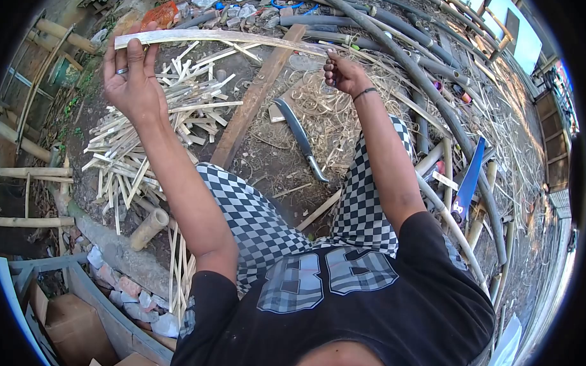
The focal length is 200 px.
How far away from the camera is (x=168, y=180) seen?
9.28 inches

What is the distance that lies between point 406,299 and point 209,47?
129.3 centimetres

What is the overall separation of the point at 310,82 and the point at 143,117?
0.718 meters

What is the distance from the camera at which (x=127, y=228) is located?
701mm

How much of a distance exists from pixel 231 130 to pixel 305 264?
22.23 inches

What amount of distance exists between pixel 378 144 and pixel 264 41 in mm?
282

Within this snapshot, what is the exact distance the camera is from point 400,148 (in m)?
0.324

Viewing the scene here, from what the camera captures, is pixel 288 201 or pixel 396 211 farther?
pixel 288 201

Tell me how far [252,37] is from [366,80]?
0.813ft

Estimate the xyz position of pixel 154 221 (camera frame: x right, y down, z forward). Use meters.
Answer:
(-0.524, 0.150, 0.600)

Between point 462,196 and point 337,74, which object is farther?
point 462,196

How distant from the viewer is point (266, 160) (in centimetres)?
74.9

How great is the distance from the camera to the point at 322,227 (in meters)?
0.708

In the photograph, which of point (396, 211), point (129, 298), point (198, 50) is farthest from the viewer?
point (198, 50)

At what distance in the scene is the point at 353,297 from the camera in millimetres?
205

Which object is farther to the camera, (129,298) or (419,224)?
(129,298)

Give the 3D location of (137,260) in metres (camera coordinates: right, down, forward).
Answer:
(-0.689, 0.349, 0.615)

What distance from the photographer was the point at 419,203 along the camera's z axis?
30.7cm

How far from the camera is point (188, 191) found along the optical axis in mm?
255

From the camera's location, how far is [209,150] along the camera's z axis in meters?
0.754

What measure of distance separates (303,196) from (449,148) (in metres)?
0.732

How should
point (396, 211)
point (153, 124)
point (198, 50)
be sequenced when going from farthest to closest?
1. point (198, 50)
2. point (396, 211)
3. point (153, 124)

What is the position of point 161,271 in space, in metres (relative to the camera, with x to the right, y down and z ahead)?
(-0.549, 0.379, 0.629)
